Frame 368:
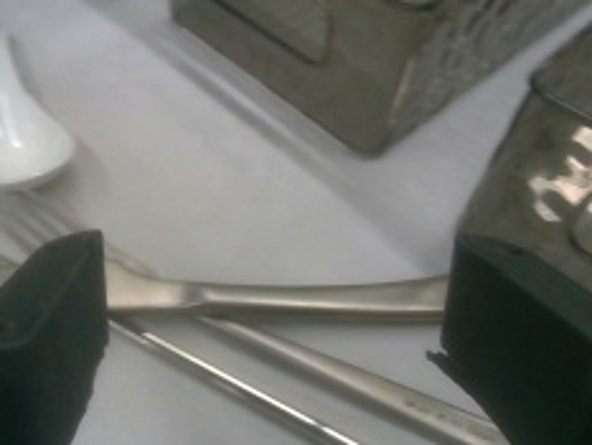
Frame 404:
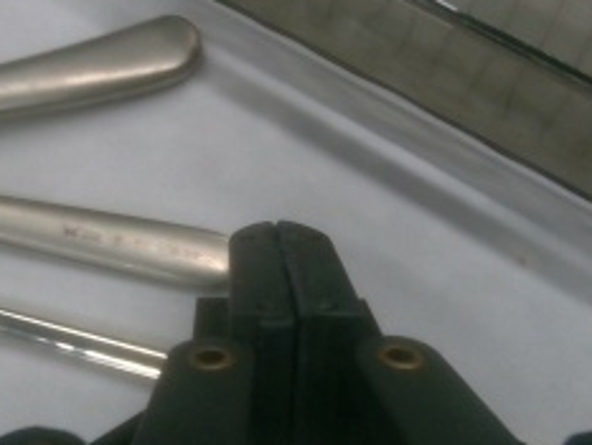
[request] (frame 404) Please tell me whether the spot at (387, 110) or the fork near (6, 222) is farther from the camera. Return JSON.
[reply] {"value": "spot at (387, 110)"}
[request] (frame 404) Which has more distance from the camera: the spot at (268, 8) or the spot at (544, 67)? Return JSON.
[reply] {"value": "spot at (268, 8)"}
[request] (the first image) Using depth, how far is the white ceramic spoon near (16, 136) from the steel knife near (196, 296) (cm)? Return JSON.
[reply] {"value_cm": 11.5}
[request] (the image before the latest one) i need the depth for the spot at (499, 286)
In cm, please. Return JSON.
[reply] {"value_cm": 9.0}
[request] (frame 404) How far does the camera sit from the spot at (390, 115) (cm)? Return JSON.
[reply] {"value_cm": 14.0}
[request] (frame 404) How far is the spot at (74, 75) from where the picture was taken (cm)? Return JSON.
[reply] {"value_cm": 12.4}
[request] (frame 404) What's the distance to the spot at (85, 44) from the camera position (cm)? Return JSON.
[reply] {"value_cm": 12.8}
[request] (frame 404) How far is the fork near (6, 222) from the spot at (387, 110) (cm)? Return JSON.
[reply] {"value_cm": 9.3}
